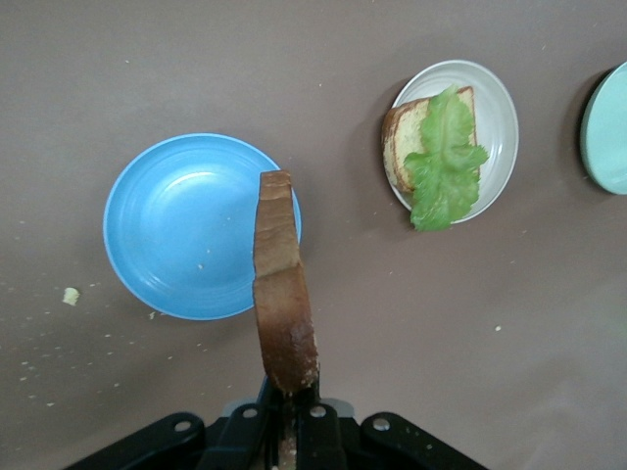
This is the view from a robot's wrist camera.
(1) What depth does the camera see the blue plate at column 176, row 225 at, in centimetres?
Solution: 40.2
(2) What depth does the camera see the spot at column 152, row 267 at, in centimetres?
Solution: 40.0
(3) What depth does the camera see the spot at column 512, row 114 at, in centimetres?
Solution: 49.2
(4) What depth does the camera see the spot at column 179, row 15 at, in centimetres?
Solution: 37.1
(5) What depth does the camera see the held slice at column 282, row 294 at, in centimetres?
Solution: 11.4
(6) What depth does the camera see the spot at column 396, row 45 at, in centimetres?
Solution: 44.8
